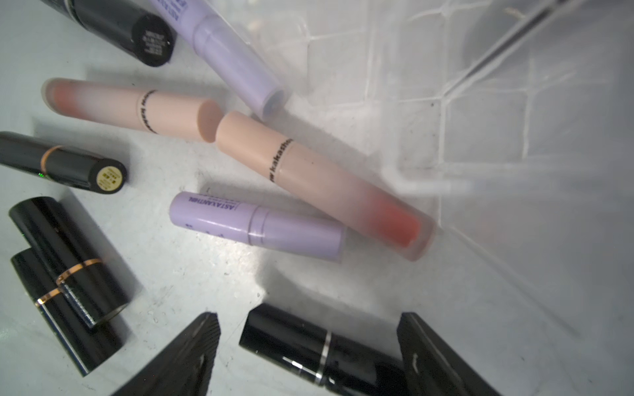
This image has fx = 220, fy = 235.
Q: Is the gripper lined up with the black silver-banded lipstick @ (292,343) to within 1.3 inches? True or false?
A: True.
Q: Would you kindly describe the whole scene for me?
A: Several cosmetic tubes in black, lilac and pale pink lie scattered about. A clear plastic container with a grid-like pattern stands at the upper right. Two dark gripper fingers reach in from the bottom edge, with a black tube between them.
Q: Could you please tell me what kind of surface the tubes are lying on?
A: They are lying on a pale, whitish-grey surface.
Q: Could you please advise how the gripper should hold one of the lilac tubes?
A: Gently, across its middle
